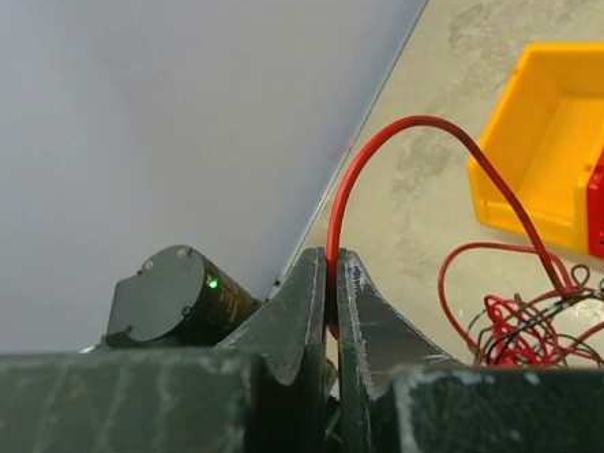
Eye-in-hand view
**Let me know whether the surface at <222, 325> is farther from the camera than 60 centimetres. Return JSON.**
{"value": false}

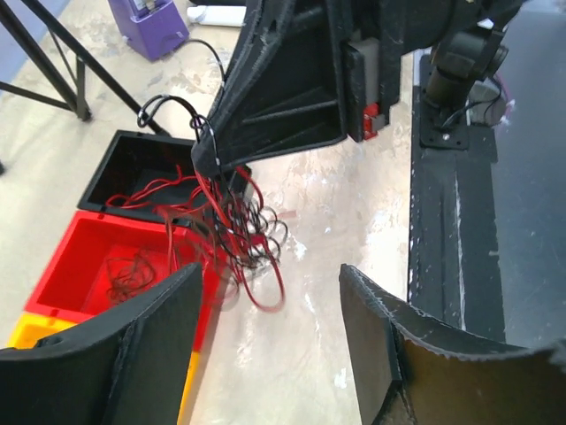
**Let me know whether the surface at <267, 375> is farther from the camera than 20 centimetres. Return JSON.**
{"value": true}

